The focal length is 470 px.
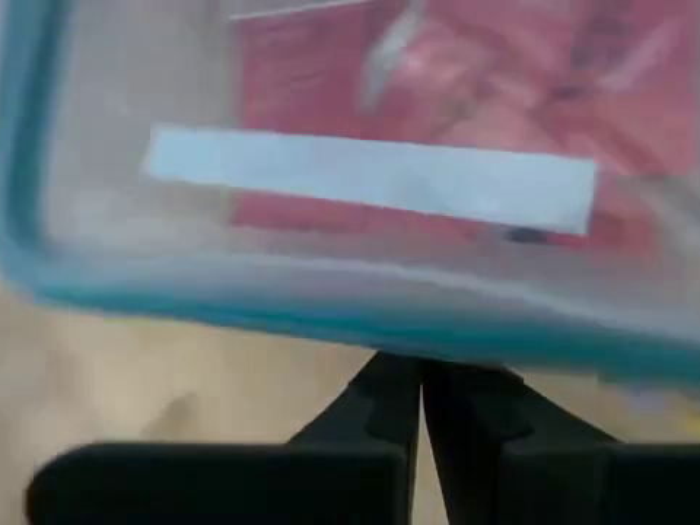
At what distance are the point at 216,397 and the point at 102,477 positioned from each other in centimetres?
14.9

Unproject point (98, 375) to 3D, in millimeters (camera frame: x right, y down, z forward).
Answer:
(-100, 45, 194)

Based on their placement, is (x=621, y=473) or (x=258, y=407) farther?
(x=258, y=407)

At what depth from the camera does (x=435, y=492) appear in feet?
0.46

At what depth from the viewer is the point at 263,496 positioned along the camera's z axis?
3.5 centimetres

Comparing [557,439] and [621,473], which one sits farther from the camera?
[557,439]

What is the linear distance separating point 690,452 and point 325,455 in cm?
2.7

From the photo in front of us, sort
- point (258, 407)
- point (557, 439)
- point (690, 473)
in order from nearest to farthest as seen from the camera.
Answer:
1. point (690, 473)
2. point (557, 439)
3. point (258, 407)

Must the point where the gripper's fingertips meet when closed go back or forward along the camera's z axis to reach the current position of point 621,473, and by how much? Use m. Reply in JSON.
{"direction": "back", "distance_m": 0.075}

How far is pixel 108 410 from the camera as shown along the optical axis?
0.19 meters

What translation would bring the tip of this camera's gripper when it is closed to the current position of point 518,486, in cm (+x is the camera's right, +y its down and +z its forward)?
(0.0, 0.6, -5.7)

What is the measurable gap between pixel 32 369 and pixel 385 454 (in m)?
0.22

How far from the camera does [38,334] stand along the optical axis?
0.685 feet

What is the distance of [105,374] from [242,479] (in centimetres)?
18.4

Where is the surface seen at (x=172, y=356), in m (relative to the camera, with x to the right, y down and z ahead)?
(-0.066, 0.035, 0.182)

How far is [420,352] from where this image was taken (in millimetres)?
85

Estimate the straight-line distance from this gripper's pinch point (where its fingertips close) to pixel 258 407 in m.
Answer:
0.09

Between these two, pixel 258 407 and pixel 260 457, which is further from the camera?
pixel 258 407

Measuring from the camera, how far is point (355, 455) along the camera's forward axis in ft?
0.11

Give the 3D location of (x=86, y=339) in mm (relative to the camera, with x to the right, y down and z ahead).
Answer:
(-106, 31, 198)

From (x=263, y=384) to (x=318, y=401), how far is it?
0.02 m

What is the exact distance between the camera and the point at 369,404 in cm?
6.6

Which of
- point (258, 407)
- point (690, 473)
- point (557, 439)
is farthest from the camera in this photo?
point (258, 407)

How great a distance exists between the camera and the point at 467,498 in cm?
7.1

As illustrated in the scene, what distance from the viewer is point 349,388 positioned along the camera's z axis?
7.2 centimetres
